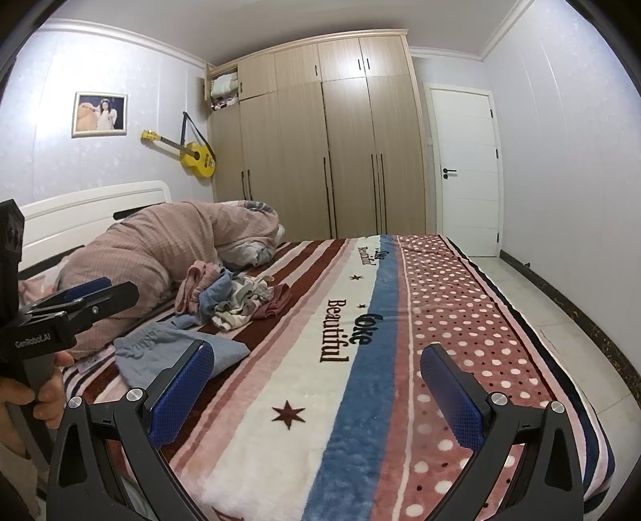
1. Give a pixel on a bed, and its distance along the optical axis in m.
[461, 304], 0.57 m
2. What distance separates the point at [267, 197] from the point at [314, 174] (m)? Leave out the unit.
0.51
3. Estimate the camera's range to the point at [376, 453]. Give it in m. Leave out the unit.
0.24
